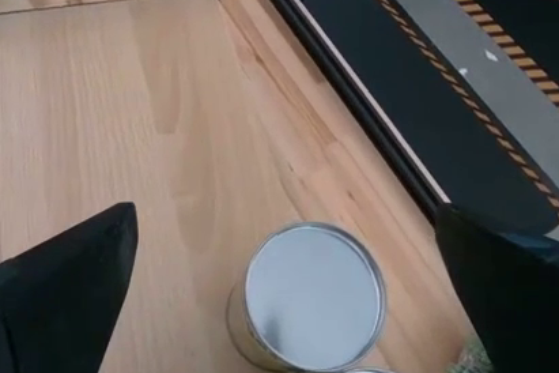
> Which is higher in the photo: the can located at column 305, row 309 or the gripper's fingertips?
The gripper's fingertips
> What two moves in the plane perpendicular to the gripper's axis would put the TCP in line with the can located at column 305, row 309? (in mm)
Right by 14 mm, then down by 88 mm
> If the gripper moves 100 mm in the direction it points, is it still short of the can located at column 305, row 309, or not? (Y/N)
N
